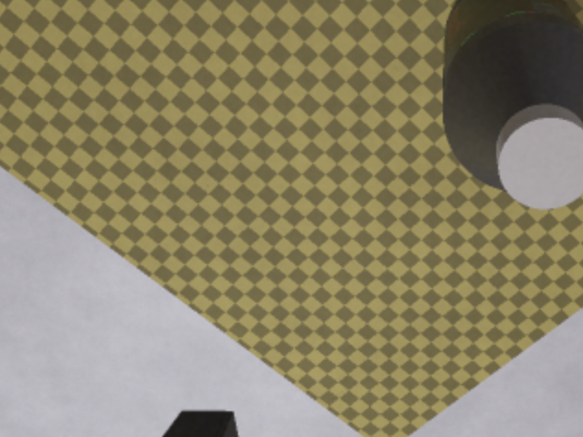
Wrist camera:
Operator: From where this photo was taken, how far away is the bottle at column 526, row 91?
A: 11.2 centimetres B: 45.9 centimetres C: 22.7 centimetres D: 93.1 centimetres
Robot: C
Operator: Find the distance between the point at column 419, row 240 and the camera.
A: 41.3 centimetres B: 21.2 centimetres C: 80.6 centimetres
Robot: A
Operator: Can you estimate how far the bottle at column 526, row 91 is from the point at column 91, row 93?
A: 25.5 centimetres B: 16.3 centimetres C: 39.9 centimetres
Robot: A
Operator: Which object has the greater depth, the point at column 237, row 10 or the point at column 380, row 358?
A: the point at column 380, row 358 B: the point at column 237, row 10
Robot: A
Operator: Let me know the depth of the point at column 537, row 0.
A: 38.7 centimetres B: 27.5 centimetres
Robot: B
